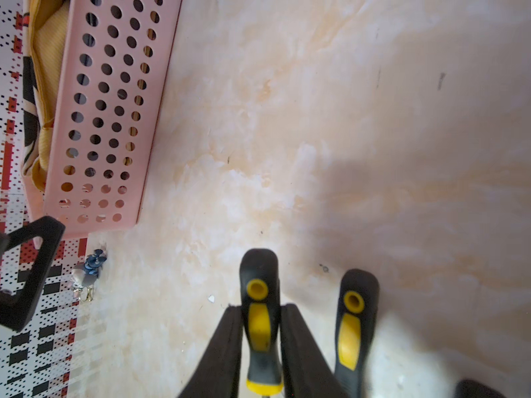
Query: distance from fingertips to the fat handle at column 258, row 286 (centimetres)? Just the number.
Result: 2.4
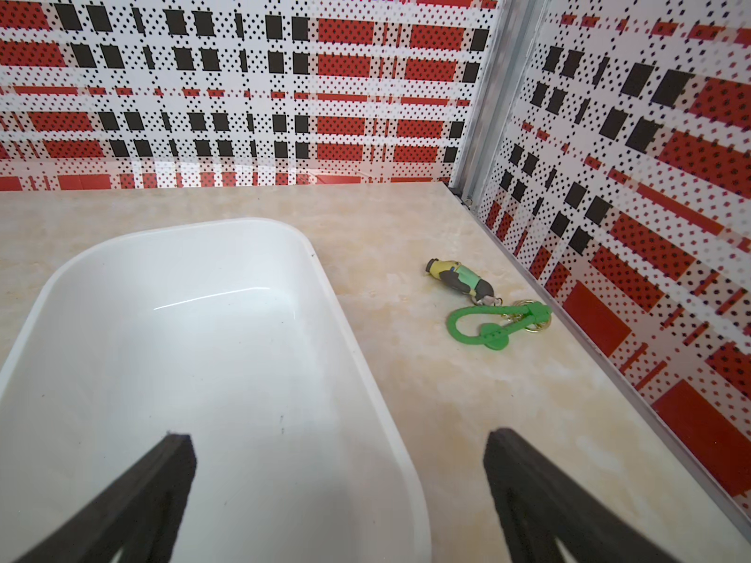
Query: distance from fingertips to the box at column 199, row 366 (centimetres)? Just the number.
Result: 16.8
